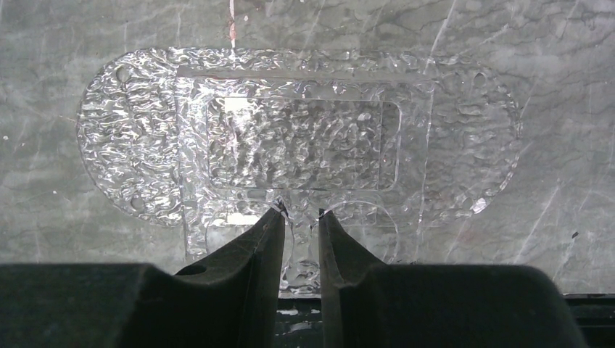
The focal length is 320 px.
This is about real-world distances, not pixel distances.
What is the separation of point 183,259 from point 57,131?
11.8 cm

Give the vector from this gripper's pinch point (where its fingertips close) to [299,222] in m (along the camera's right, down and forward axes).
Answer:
(-0.004, 0.016, 0.073)

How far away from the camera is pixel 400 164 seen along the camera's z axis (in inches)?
8.49

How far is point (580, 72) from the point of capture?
8.27 inches

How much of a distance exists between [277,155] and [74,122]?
0.439ft

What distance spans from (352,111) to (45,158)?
0.21 metres

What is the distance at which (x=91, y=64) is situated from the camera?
197 millimetres

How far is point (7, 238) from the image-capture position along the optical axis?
21.7cm

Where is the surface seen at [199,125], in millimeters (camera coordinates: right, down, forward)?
(-75, -31, 205)

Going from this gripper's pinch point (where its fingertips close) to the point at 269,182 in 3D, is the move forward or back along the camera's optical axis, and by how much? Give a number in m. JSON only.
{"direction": "forward", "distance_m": 0.065}

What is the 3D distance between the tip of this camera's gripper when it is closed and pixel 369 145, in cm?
8.4

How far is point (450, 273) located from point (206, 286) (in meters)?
0.03

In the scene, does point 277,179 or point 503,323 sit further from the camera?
point 277,179

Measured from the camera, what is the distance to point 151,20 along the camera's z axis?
193mm

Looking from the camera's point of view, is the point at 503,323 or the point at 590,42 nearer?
the point at 503,323

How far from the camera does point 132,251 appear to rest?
0.22 m

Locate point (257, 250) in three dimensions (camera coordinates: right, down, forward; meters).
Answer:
(-0.016, 0.022, 0.089)

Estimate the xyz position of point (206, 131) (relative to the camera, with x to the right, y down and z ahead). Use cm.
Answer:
(-7.0, -2.7, 20.6)

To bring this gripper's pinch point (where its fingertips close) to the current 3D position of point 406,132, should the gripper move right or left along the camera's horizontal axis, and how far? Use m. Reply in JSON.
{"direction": "right", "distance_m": 0.068}

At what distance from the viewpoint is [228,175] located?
212mm

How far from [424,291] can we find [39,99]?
25.8cm

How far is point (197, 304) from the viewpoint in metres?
0.05

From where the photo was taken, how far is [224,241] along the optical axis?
22.4 cm

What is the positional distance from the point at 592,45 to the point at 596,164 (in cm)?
8.3

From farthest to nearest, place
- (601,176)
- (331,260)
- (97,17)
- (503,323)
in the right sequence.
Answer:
1. (601,176)
2. (97,17)
3. (331,260)
4. (503,323)

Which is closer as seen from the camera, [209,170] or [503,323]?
[503,323]

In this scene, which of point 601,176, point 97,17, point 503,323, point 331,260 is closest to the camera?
point 503,323
